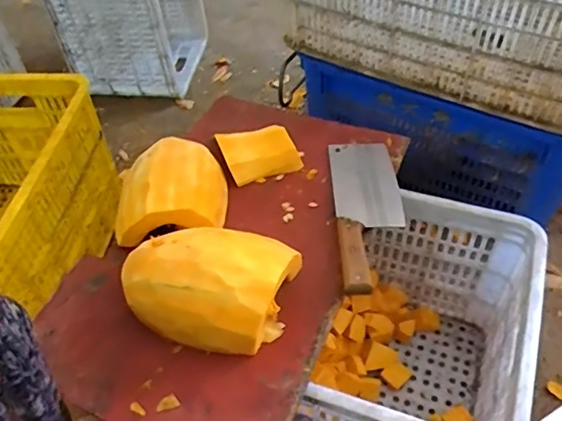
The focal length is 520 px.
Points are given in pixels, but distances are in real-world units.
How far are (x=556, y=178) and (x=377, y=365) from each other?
423mm

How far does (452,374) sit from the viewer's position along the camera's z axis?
2.687 feet

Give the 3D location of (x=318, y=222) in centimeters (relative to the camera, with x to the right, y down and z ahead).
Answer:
(5.0, 1.6, 70.0)

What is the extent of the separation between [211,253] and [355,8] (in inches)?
19.62

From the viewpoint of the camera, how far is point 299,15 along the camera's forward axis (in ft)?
2.958

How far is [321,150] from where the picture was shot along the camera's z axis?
2.606 ft

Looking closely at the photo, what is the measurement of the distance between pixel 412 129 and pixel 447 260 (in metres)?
0.270

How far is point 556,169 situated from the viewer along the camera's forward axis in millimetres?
839

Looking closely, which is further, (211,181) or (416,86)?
(416,86)

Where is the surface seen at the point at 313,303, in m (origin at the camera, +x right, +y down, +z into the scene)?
(0.038, 0.108, 0.606)

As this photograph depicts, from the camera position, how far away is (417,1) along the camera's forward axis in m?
0.775

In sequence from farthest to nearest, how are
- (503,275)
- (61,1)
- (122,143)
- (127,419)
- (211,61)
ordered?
1. (211,61)
2. (122,143)
3. (61,1)
4. (503,275)
5. (127,419)

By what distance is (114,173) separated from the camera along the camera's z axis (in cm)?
99.7

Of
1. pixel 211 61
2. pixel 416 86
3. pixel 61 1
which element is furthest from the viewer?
pixel 211 61

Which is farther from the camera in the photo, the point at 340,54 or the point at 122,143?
the point at 122,143

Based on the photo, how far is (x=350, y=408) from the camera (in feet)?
1.839

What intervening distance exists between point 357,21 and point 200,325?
1.836 ft

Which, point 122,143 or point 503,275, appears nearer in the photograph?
point 503,275

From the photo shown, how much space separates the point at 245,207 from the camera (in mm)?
729

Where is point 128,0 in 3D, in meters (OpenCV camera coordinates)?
(-0.312, -0.429, 1.071)

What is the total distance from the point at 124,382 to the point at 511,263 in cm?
55.5

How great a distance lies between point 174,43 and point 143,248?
2.743 feet

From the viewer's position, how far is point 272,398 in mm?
546
